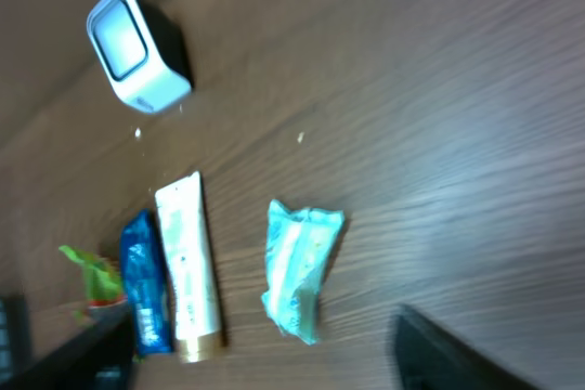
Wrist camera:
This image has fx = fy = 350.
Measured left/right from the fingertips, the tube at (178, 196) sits 10.9 centimeters left.
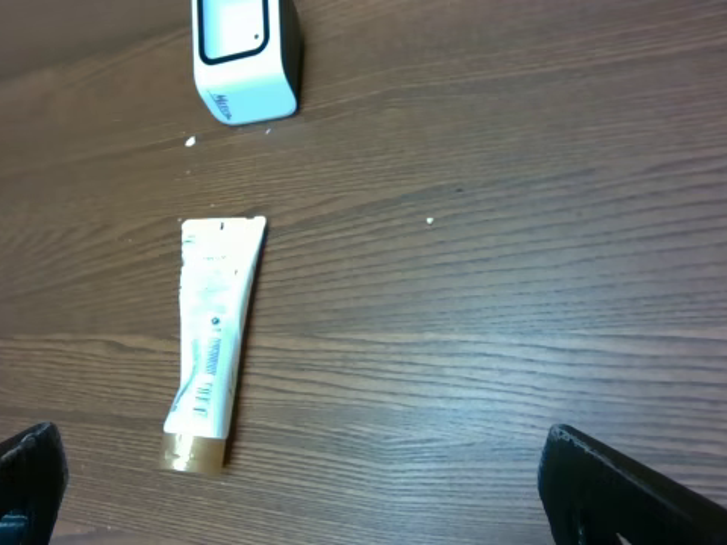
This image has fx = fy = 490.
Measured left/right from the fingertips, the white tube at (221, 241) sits 7.2 centimeters left.
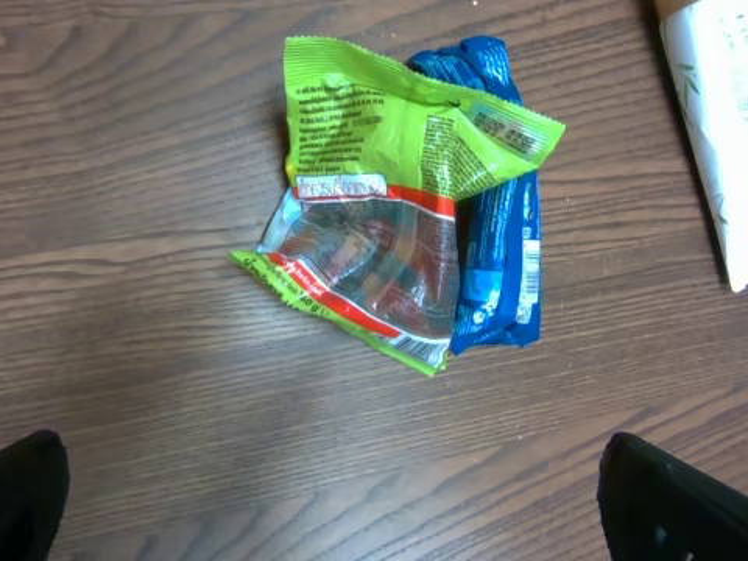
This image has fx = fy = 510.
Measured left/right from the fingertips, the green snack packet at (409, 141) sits 4.0 centimeters right.
